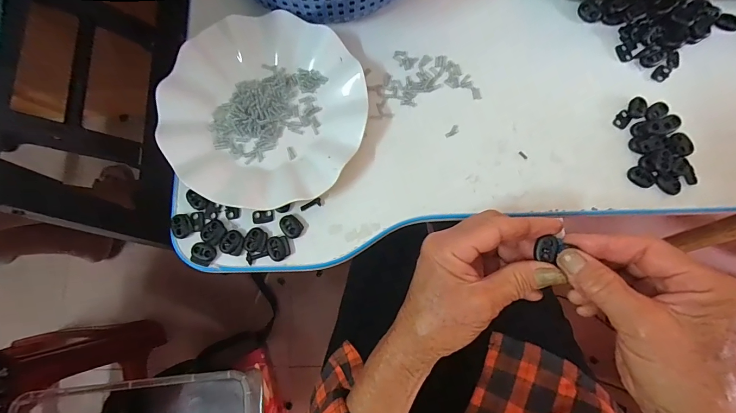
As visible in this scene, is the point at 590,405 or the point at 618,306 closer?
the point at 618,306

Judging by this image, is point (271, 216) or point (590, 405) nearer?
point (271, 216)

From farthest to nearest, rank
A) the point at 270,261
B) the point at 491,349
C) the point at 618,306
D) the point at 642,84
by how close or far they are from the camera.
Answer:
the point at 491,349 > the point at 642,84 > the point at 270,261 > the point at 618,306

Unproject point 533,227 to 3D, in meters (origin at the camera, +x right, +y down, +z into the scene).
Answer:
(0.112, 0.014, 0.254)

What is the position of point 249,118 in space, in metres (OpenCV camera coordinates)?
(-0.108, -0.080, 0.332)

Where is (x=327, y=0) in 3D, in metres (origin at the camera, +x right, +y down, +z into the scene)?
(-0.035, -0.176, 0.316)

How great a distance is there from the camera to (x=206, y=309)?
1.040 metres

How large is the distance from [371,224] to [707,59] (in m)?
0.350

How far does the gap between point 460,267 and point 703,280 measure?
0.131 metres

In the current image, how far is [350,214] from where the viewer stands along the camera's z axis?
12.64 inches

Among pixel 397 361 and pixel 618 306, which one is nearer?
pixel 618 306

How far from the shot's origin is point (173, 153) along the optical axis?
1.033 feet

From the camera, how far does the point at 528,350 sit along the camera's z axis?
0.393 meters

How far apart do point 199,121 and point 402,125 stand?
0.613 feet

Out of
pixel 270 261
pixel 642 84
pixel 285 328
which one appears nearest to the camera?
pixel 270 261

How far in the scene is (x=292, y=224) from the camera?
1.032 ft

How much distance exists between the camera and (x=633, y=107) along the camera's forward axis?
0.339 meters

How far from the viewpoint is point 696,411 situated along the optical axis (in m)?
0.201

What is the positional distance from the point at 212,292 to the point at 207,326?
98 millimetres

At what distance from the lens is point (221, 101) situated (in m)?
0.345

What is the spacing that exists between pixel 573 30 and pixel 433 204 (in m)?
0.221

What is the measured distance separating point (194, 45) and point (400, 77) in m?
0.192

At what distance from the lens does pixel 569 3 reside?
14.41 inches
